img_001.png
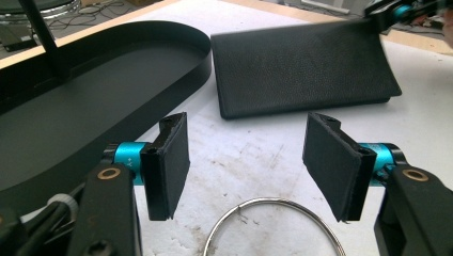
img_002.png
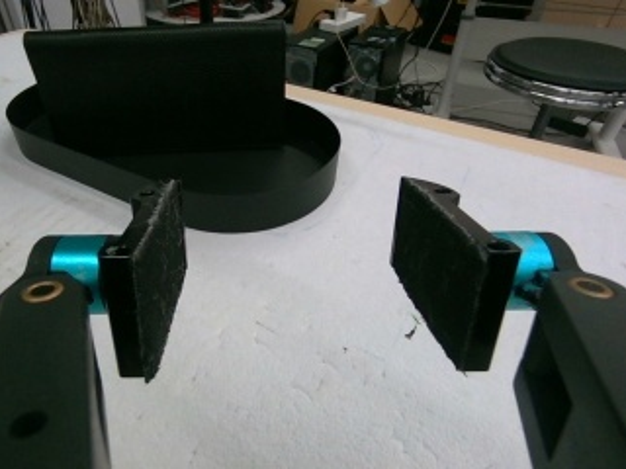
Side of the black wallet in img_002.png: left.
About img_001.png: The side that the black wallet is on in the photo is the right.
